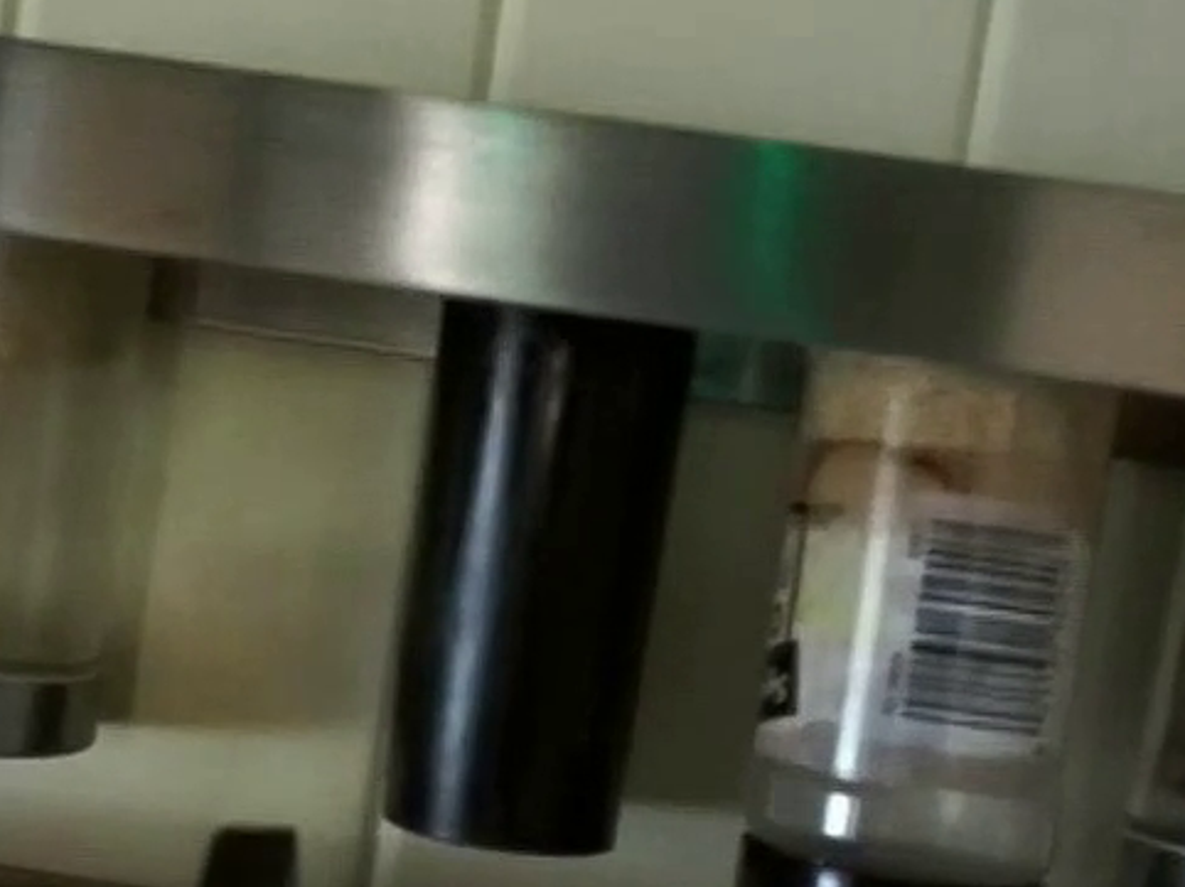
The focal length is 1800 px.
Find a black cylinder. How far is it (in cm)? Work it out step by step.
Position in the image: (544, 578)
Edges: (406, 564), (654, 601)
Size in pixels = sqrt((654 - 406)**2 + (601 - 564)**2) = 251 px
Physical size ~ 3.9 cm
Distance = focal length * physical size / size in pixels = 1800 * 3.9 / 251 = 28.0 cm
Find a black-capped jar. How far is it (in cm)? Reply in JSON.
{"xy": [925, 647], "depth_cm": 24.6}
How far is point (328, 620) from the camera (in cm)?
32.5
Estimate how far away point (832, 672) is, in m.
0.252
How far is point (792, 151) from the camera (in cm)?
22.9
